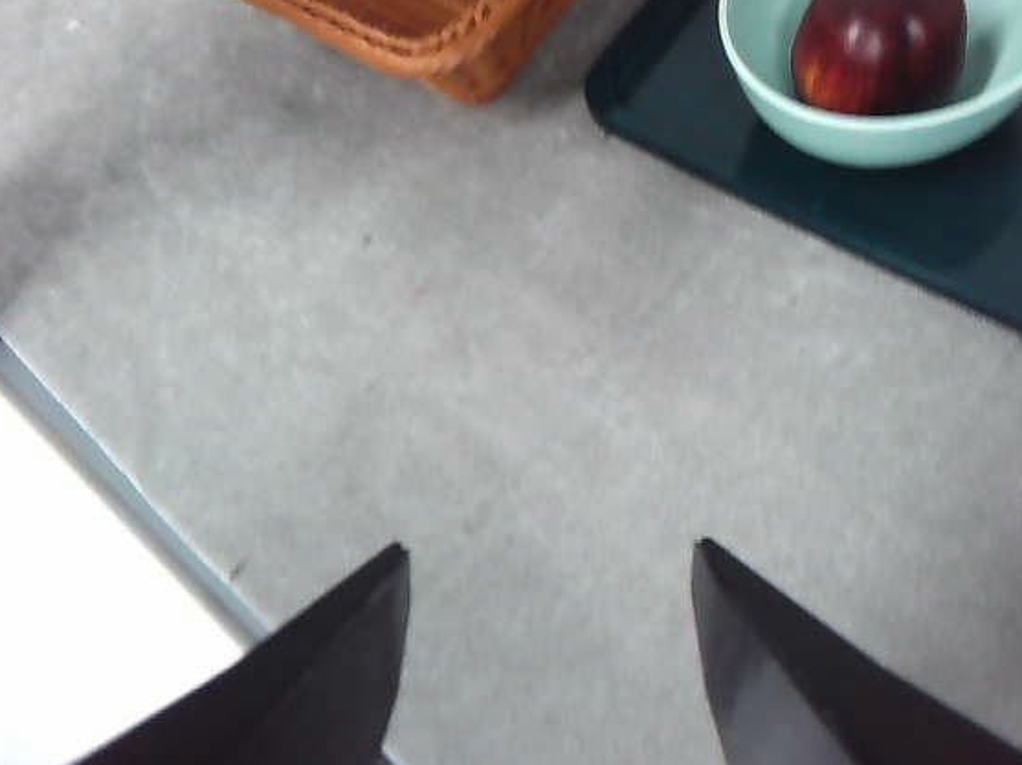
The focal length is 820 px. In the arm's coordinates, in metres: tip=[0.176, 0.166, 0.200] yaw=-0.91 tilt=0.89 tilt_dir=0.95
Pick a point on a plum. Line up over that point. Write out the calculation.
Plum: at (876, 35)
Where the gripper would land: (719, 691)
Offset right in the image ~ 0.080 m
Offset up in the image ~ 0.209 m
Image right, in the arm's axes = (cos(yaw), sin(yaw)) = (cos(-0.91), sin(-0.91)) = (0.614, -0.790)
Image up, in the arm's axes = (-sin(yaw), cos(yaw)) = (0.790, 0.614)
Move = offset right * image right + offset up * image up = 0.080 * (0.614, -0.790) + 0.209 * (0.790, 0.614) = (0.214, 0.065) m
Goal = tip + move = (0.176, 0.166) + (0.214, 0.065) = (0.390, 0.231) m
Length of the move = sqrt(0.214**2 + 0.065**2) = 0.224 m
Lined up to begin with (within 0.02 m)? 0.224 >= 0.02, so no
